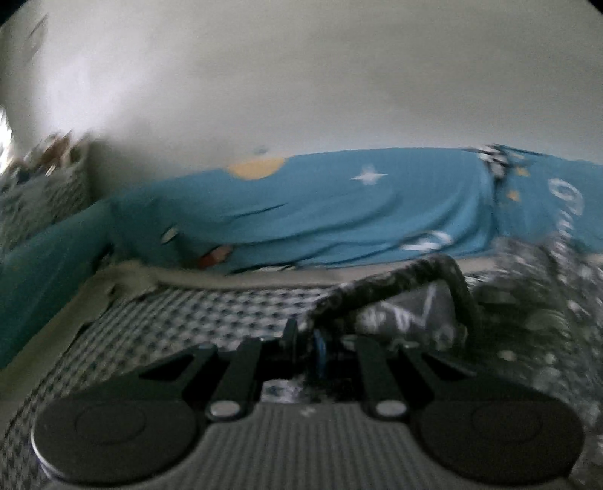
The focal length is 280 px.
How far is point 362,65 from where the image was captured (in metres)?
0.384

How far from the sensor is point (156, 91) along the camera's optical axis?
44.6cm

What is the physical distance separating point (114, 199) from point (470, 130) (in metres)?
0.698

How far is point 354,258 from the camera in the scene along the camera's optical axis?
16.06 inches

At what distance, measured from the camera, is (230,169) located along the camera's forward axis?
0.444 meters

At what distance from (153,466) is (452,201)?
420 millimetres

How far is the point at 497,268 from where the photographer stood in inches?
11.77

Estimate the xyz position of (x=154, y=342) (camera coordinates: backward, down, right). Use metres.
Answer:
(-0.311, 0.106, -0.196)

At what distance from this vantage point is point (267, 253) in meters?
0.434

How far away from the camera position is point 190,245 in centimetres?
46.1

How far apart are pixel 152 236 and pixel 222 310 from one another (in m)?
0.229

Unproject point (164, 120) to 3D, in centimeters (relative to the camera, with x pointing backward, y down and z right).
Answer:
(-47.3, -28.5, -29.6)

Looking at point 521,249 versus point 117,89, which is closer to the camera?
point 521,249

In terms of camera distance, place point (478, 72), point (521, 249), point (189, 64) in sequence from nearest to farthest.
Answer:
point (521, 249) → point (478, 72) → point (189, 64)

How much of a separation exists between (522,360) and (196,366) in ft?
0.909

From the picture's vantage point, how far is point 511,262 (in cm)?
28.7

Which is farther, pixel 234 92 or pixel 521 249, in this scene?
pixel 234 92

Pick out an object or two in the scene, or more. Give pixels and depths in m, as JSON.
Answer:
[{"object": "bed", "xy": [181, 317], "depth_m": 0.354}, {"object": "blue sheet", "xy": [339, 219], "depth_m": 0.400}]
